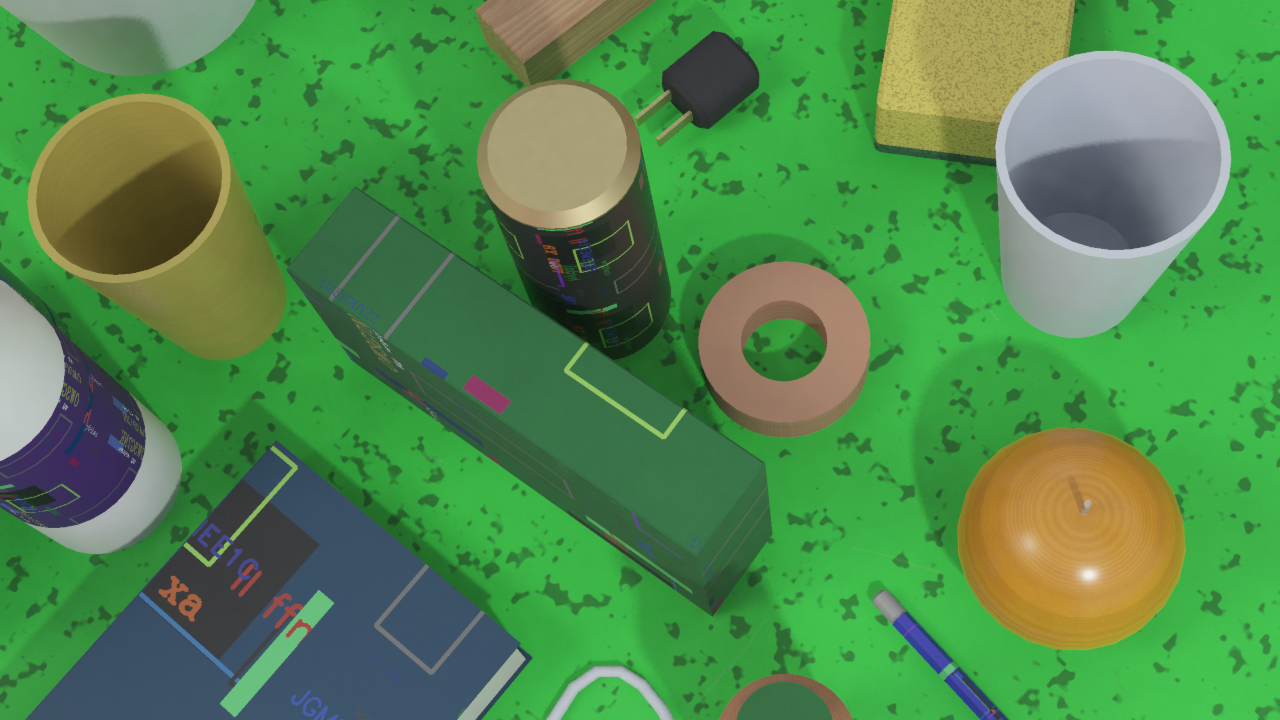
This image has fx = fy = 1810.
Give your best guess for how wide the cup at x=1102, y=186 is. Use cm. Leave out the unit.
7.3

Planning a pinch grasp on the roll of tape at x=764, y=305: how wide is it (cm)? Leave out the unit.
6.3

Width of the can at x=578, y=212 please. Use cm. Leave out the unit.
5.1

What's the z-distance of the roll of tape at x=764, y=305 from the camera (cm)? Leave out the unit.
67.6

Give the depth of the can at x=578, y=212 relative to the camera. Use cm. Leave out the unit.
57.0

